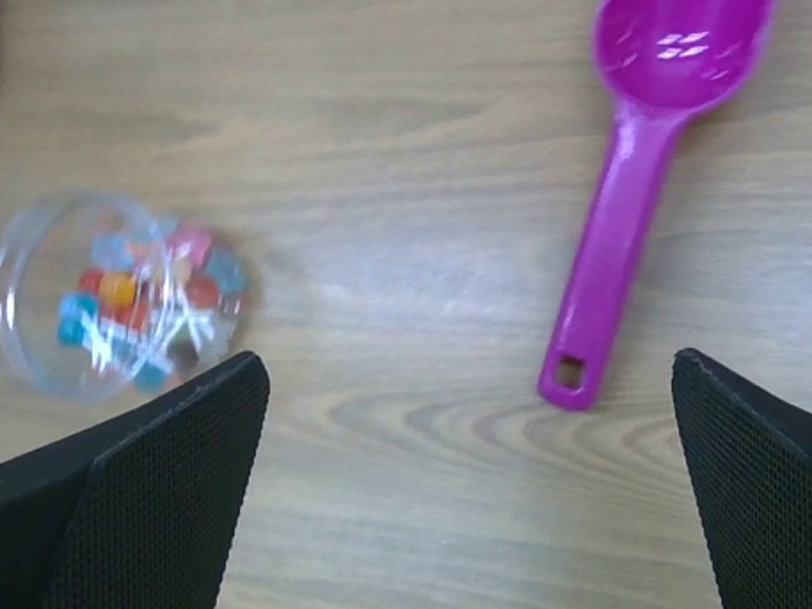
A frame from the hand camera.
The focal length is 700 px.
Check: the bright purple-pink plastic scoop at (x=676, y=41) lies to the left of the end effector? no
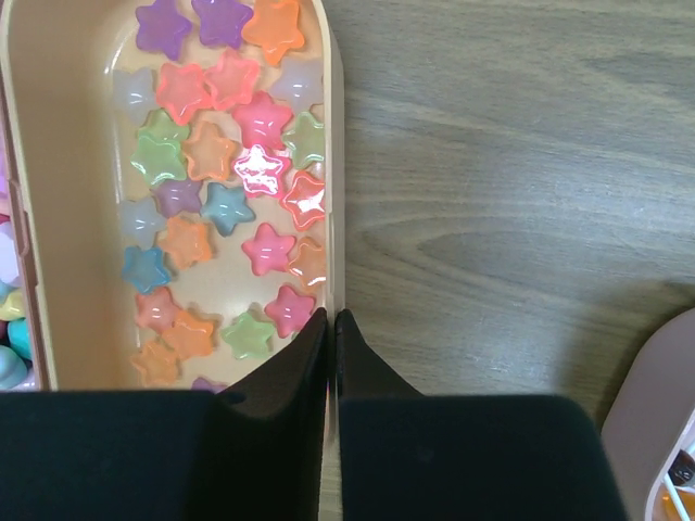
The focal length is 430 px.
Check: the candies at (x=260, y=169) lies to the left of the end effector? yes
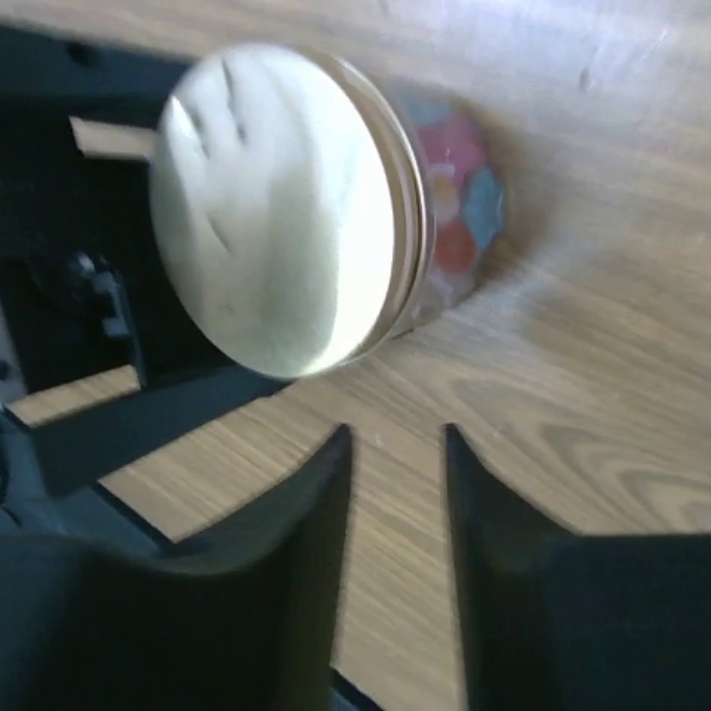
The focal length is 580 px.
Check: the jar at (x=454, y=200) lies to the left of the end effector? no
